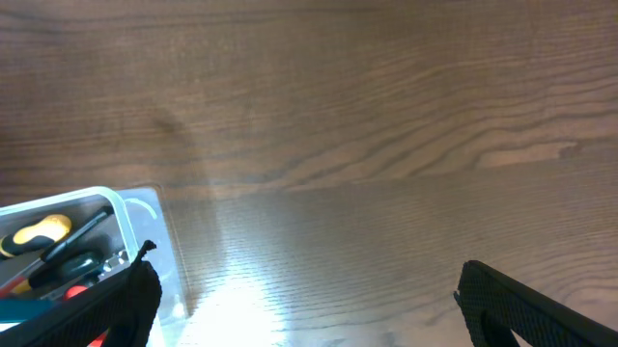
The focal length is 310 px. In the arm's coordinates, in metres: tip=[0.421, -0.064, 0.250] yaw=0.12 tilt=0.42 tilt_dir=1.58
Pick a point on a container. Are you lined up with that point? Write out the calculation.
Container: pixel (138, 226)
Going straight down, the gripper lands at: (295, 200)
Gap right in the image ≈ -0.176 m
Gap up in the image ≈ -0.030 m
Image right, in the arm's axes = (cos(yaw), sin(yaw)) = (cos(0.12), sin(0.12)) = (0.993, 0.120)
Image up, in the arm's axes = (-sin(yaw), cos(yaw)) = (-0.120, 0.993)
Move = gap right * image right + gap up * image up = -0.176 * (0.993, 0.120) + (-0.030) * (-0.120, 0.993) = (-0.171, -0.051) m
New position = tip + move = (0.421, -0.064) + (-0.171, -0.051) = (0.250, -0.115) m
Distance to move = sqrt((-0.171)^2 + (-0.051)^2) = 0.178 m
Lined up (within 0.02 m)? 0.178 >= 0.02, so no
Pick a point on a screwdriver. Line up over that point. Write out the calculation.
Screwdriver: pixel (40, 235)
Going straight down, the gripper lands at: (295, 200)
Gap right in the image ≈ -0.259 m
Gap up in the image ≈ -0.035 m
Image right, in the arm's axes = (cos(yaw), sin(yaw)) = (cos(0.12), sin(0.12)) = (0.993, 0.120)
Image up, in the arm's axes = (-sin(yaw), cos(yaw)) = (-0.120, 0.993)
Move = gap right * image right + gap up * image up = -0.259 * (0.993, 0.120) + (-0.035) * (-0.120, 0.993) = (-0.253, -0.066) m
New position = tip + move = (0.421, -0.064) + (-0.253, -0.066) = (0.168, -0.130) m
Distance to move = sqrt((-0.253)^2 + (-0.066)^2) = 0.261 m
Lined up before the move (within 0.02 m)? 0.261 >= 0.02, so no
